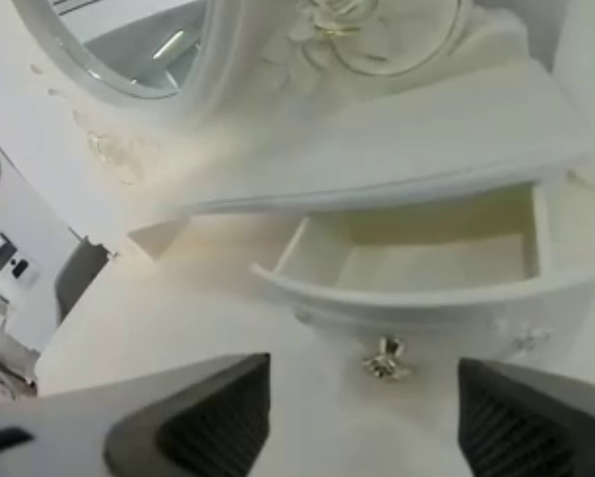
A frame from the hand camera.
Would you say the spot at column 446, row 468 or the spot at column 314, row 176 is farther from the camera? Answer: spot at column 314, row 176
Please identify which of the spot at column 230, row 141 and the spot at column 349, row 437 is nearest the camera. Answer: spot at column 349, row 437
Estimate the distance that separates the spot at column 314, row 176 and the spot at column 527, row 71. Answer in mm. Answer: 174
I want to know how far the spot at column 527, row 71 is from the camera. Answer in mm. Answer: 147
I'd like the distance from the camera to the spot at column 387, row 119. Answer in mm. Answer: 202
